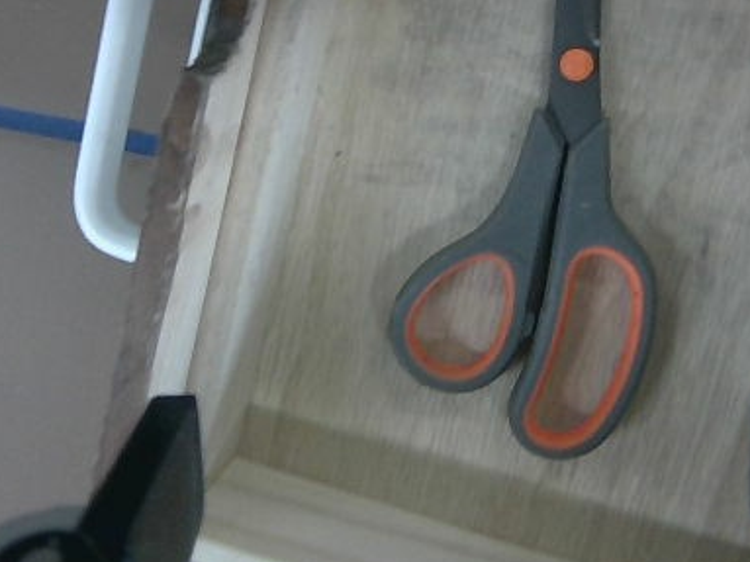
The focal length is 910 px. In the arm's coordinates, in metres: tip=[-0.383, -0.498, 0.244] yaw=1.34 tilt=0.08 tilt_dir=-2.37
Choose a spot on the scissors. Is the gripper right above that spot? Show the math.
Scissors: at (549, 279)
Spot straight below the gripper: (469, 321)
Offset right in the picture ≈ 0.023 m
Offset up in the picture ≈ 0.015 m
Picture right, in the arm's axes = (cos(yaw), sin(yaw)) = (cos(1.34), sin(1.34)) = (0.229, 0.973)
Picture up, in the arm's axes = (-sin(yaw), cos(yaw)) = (-0.973, 0.229)
Move = offset right × picture right + offset up × picture up = 0.023 × (0.229, 0.973) + 0.015 × (-0.973, 0.229) = (-0.009, 0.026) m
Goal = tip + move = (-0.383, -0.498) + (-0.009, 0.026) = (-0.392, -0.472) m
Distance to move = √((-0.009)² + 0.026²) = 0.028 m
Lined up (within 0.02 m)? 0.028 ≥ 0.02, so no
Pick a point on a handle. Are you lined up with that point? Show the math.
Handle: at (576, 384)
Spot straight below the gripper: (469, 321)
Offset right in the picture ≈ 0.032 m
Offset up in the picture ≈ -0.017 m
Picture right, in the arm's axes = (cos(yaw), sin(yaw)) = (cos(1.34), sin(1.34)) = (0.229, 0.973)
Picture up, in the arm's axes = (-sin(yaw), cos(yaw)) = (-0.973, 0.229)
Move = offset right × picture right + offset up × picture up = 0.032 × (0.229, 0.973) + (-0.017) × (-0.973, 0.229) = (0.024, 0.027) m
Goal = tip + move = (-0.383, -0.498) + (0.024, 0.027) = (-0.359, -0.471) m
Distance to move = √(0.024² + 0.027²) = 0.036 m
Lined up (within 0.02 m)? 0.036 ≥ 0.02, so no
